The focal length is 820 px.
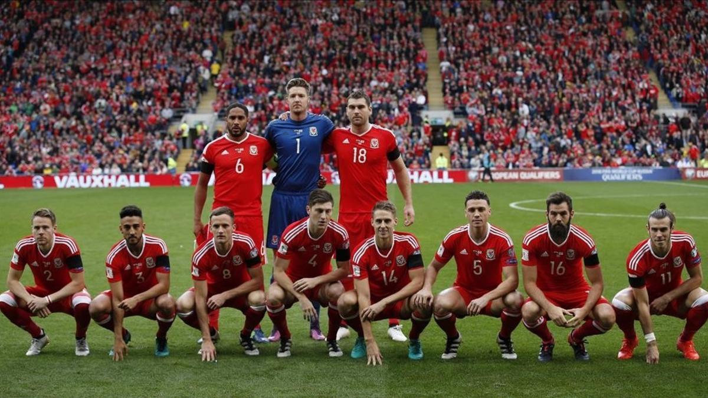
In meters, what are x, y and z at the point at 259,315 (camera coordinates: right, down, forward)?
(-0.82, 1.01, 7.08)

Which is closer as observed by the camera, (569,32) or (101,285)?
(101,285)

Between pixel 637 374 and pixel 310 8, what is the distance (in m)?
38.7

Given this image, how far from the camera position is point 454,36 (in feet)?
134

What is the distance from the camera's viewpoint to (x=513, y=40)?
40.1 metres

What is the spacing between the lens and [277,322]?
7.08 m

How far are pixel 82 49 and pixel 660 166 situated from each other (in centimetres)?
2794

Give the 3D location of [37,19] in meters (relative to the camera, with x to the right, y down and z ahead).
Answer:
(-16.79, -9.51, 43.25)

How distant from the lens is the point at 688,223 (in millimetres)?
16734

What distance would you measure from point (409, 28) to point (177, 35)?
38.7 feet

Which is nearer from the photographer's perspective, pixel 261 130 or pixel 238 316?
pixel 238 316

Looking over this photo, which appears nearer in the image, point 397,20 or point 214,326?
point 214,326

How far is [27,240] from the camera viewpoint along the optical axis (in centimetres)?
715

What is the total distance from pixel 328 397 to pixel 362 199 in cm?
260

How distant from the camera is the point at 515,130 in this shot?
35125mm

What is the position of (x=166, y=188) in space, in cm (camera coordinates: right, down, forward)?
(-680, -36, 2961)

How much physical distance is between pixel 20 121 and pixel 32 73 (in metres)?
4.10

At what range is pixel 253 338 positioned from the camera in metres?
7.71

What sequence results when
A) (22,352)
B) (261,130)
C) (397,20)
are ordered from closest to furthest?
(22,352) < (261,130) < (397,20)

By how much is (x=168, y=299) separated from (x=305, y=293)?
3.88 feet

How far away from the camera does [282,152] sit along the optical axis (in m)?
7.82

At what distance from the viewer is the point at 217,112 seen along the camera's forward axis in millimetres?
36844

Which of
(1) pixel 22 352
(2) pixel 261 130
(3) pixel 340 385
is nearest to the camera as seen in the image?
(3) pixel 340 385
